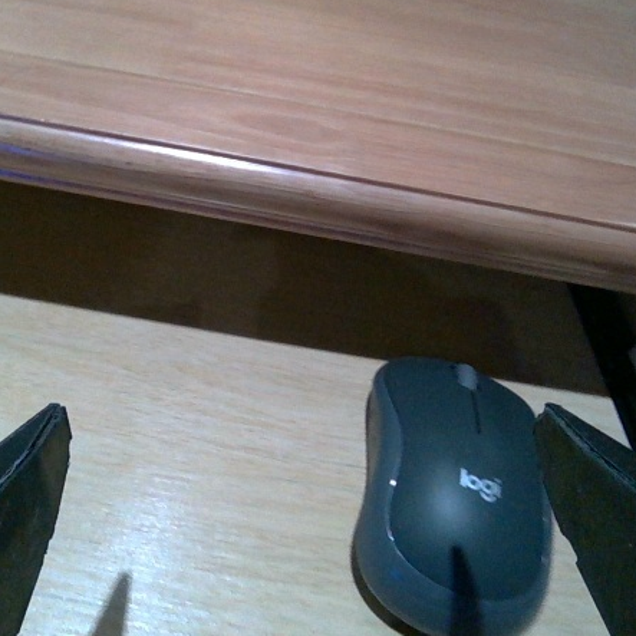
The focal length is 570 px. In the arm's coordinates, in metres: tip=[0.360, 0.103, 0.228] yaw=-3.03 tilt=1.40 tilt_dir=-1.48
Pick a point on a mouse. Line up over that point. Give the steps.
Mouse: at (454, 498)
Where the gripper would land: (241, 628)
Error right in the image ≈ 0.056 m
Error up in the image ≈ 0.024 m
Image right, in the arm's axes = (cos(yaw), sin(yaw)) = (cos(-3.03), sin(-3.03)) = (-0.994, -0.111)
Image up, in the arm's axes = (-sin(yaw), cos(yaw)) = (0.111, -0.994)
Move = error right × image right + error up × image up = 0.056 × (-0.994, -0.111) + 0.024 × (0.111, -0.994) = (-0.053, -0.030) m
Goal = tip + move = (0.360, 0.103) + (-0.053, -0.030) = (0.307, 0.073) m
Distance to move = √((-0.053)² + (-0.030)²) = 0.061 m
Already lined up (within 0.02 m)? 0.061 ≥ 0.02, so no
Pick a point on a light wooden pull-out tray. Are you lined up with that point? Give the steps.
Light wooden pull-out tray: at (7, 363)
Where the gripper would land: (241, 628)
Error right in the image ≈ -0.091 m
Error up in the image ≈ 0.086 m
Image right, in the arm's axes = (cos(yaw), sin(yaw)) = (cos(-3.03), sin(-3.03)) = (-0.994, -0.111)
Image up, in the arm's axes = (-sin(yaw), cos(yaw)) = (0.111, -0.994)
Move = error right × image right + error up × image up = -0.091 × (-0.994, -0.111) + 0.086 × (0.111, -0.994) = (0.100, -0.075) m
Goal = tip + move = (0.360, 0.103) + (0.100, -0.075) = (0.460, 0.028) m
Distance to move = √(0.100² + (-0.075)²) = 0.125 m
Lined up (within 0.02 m)? 0.125 ≥ 0.02, so no
